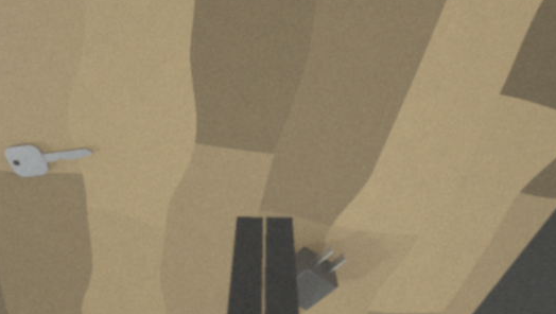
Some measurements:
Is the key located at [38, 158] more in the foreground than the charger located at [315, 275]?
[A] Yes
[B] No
A
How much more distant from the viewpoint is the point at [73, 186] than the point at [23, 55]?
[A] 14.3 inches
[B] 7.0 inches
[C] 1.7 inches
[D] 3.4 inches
C
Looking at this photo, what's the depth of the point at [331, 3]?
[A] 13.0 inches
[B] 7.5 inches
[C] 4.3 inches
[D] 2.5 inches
B
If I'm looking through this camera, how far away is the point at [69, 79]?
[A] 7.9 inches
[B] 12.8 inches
A
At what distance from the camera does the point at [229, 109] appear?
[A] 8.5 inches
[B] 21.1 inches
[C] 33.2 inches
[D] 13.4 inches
A
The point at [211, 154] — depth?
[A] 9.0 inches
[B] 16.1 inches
A
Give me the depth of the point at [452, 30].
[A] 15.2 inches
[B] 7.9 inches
B
